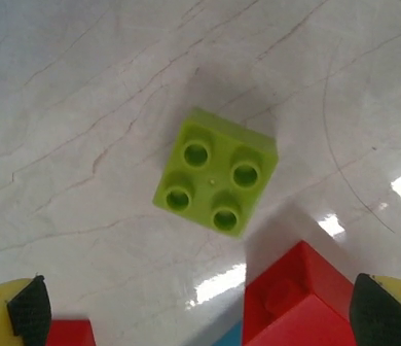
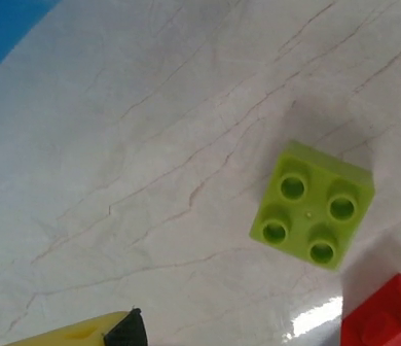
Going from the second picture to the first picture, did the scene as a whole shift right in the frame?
No.

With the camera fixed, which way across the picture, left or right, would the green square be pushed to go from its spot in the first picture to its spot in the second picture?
Right.

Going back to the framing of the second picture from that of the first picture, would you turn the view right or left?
Left.

